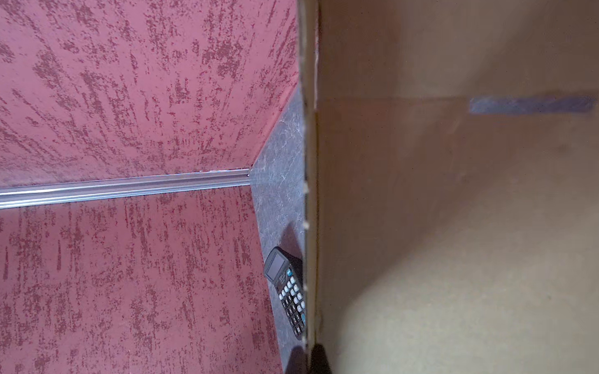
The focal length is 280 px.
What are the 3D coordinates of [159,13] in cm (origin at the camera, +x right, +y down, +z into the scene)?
(-15.0, -17.4, 31.1)

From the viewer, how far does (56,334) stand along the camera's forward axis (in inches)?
22.62

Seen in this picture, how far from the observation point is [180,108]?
0.475m

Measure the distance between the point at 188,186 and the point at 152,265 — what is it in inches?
8.08

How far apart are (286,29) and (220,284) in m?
0.584

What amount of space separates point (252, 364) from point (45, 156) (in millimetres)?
612

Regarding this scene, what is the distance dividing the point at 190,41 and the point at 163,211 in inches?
19.18

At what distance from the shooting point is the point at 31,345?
0.556 meters

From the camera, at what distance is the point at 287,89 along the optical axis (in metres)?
0.500

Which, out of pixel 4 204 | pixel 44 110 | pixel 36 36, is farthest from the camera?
pixel 4 204

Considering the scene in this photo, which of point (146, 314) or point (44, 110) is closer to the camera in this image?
point (44, 110)

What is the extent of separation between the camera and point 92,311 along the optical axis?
607 millimetres

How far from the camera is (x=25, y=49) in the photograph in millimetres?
311

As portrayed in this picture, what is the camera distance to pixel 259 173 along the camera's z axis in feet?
2.191

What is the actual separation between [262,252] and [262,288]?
107 millimetres

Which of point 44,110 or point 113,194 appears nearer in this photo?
point 44,110

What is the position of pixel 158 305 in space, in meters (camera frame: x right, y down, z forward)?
(-0.337, 0.267, 0.655)

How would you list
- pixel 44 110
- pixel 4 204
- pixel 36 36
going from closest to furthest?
pixel 36 36 → pixel 44 110 → pixel 4 204

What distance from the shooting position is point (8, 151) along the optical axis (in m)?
0.478

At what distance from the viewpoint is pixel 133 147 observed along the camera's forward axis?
56.1 cm

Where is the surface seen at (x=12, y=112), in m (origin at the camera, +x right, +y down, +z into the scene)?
(-0.396, -0.095, 0.394)

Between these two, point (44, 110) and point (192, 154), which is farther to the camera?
point (192, 154)

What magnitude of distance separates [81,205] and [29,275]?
0.538 feet
